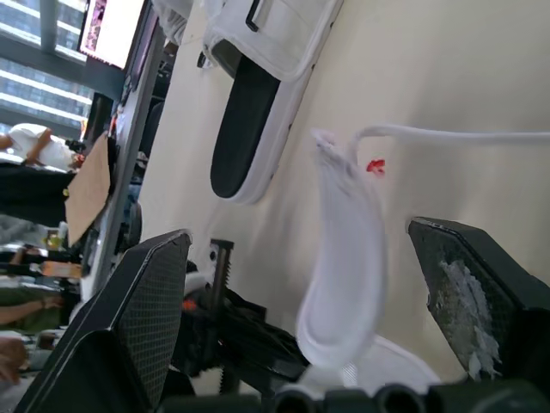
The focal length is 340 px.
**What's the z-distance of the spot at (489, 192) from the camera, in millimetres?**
137

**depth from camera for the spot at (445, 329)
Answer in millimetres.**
80

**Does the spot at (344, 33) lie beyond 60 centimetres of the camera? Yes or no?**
No.

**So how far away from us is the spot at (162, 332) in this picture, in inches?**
3.0

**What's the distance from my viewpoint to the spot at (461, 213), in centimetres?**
14.5

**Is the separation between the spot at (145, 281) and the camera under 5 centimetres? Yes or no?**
No.

